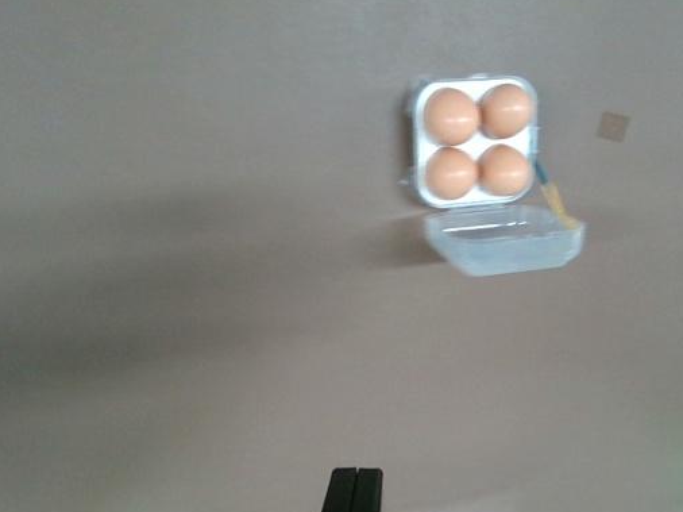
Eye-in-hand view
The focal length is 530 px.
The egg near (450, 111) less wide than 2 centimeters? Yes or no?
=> no
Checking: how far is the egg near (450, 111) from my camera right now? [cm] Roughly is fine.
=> 40 centimeters
